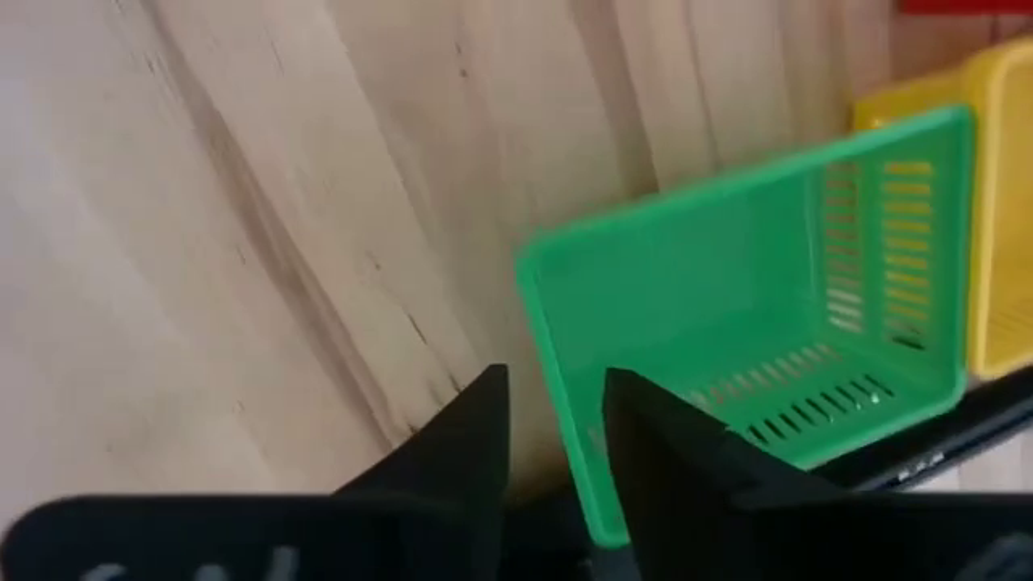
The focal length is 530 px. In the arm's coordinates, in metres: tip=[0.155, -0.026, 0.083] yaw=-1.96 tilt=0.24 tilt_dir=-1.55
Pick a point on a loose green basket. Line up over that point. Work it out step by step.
Loose green basket: at (759, 307)
Spot straight below the gripper: (484, 269)
Gap right in the picture ≈ 0.128 m
Gap up in the picture ≈ -0.023 m
Picture right, in the arm's axes = (cos(yaw), sin(yaw)) = (cos(-1.96), sin(-1.96)) = (-0.379, -0.925)
Picture up, in the arm's axes = (-sin(yaw), cos(yaw)) = (0.925, -0.379)
Move = gap right * picture right + gap up * picture up = 0.128 * (-0.379, -0.925) + (-0.023) * (0.925, -0.379) = (-0.070, -0.110) m
New position = tip + move = (0.155, -0.026) + (-0.070, -0.110) = (0.085, -0.136) m
Distance to move = sqrt((-0.070)^2 + (-0.110)^2) = 0.130 m
Lined up before moving (within 0.02 m)? 0.130 >= 0.02, so no
